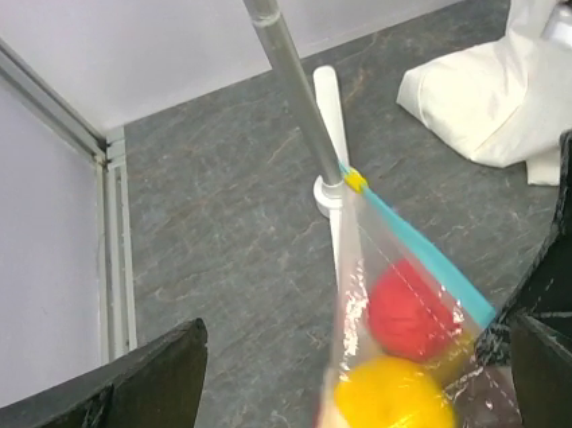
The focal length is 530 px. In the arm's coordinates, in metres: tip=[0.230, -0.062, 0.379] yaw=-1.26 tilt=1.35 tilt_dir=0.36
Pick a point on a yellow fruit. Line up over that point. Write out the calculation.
Yellow fruit: at (396, 408)
Going straight down, the gripper lands at: (417, 421)
Offset right in the image ≈ -0.011 m
Offset up in the image ≈ 0.007 m
Image right, in the arm's axes = (cos(yaw), sin(yaw)) = (cos(-1.26), sin(-1.26)) = (0.306, -0.952)
Image up, in the arm's axes = (-sin(yaw), cos(yaw)) = (0.952, 0.306)
Move = offset right × image right + offset up × image up = -0.011 × (0.306, -0.952) + 0.007 × (0.952, 0.306) = (0.003, 0.013) m
Goal = tip + move = (0.230, -0.062) + (0.003, 0.013) = (0.233, -0.049) m
Length of the move = √(0.003² + 0.013²) = 0.013 m
Already lined up (within 0.02 m)? 0.013 < 0.02, so yes
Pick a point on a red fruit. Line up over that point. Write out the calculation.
Red fruit: at (411, 321)
Going straight down, the gripper lands at: (417, 421)
Offset right in the image ≈ 0.000 m
Offset up in the image ≈ 0.053 m
Image right, in the arm's axes = (cos(yaw), sin(yaw)) = (cos(-1.26), sin(-1.26)) = (0.306, -0.952)
Image up, in the arm's axes = (-sin(yaw), cos(yaw)) = (0.952, 0.306)
Move = offset right × image right + offset up × image up = 0.000 × (0.306, -0.952) + 0.053 × (0.952, 0.306) = (0.050, 0.016) m
Goal = tip + move = (0.230, -0.062) + (0.050, 0.016) = (0.280, -0.046) m
Length of the move = √(0.050² + 0.016²) = 0.052 m
Already lined up (within 0.02 m)? 0.052 ≥ 0.02, so no
